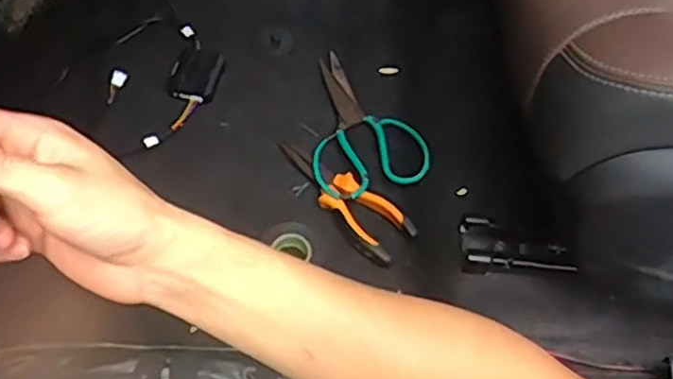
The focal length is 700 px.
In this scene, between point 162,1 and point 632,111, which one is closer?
point 632,111

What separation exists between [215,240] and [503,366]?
0.562 feet

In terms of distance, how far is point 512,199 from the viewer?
645 millimetres

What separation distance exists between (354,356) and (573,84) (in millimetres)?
212

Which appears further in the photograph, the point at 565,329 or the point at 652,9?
the point at 565,329

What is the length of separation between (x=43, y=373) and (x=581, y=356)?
443mm

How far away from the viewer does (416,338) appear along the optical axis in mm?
381

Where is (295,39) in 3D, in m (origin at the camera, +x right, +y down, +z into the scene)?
(-0.049, -0.181, 0.845)

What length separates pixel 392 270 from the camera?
66.2 centimetres

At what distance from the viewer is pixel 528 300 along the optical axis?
1.993ft

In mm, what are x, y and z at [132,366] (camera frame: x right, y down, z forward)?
(-158, 138, 566)

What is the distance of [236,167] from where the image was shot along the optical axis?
29.28 inches

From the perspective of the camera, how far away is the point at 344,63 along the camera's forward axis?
820mm

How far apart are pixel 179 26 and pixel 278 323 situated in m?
0.522

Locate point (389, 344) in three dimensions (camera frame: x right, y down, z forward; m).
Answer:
(0.029, 0.083, 0.379)

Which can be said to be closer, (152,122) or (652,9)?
(652,9)

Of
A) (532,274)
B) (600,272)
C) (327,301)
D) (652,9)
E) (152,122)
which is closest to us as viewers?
(327,301)

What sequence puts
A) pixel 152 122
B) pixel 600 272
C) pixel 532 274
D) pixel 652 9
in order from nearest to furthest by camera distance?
pixel 652 9 < pixel 600 272 < pixel 532 274 < pixel 152 122

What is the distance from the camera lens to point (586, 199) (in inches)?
17.73

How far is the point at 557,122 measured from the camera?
17.59 inches

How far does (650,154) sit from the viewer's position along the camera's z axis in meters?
0.412

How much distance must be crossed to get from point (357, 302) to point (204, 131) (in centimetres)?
42.4
